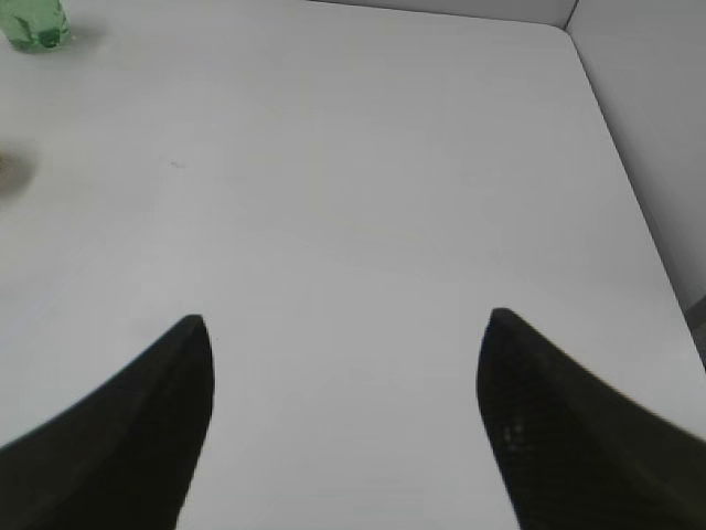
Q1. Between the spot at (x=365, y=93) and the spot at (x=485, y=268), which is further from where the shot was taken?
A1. The spot at (x=365, y=93)

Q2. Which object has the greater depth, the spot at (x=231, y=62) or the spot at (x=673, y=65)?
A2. The spot at (x=231, y=62)

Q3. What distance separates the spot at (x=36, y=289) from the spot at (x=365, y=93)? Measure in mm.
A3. 335 mm

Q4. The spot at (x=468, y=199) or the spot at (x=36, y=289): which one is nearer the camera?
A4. The spot at (x=36, y=289)

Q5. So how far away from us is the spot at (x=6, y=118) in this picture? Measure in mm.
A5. 475 mm

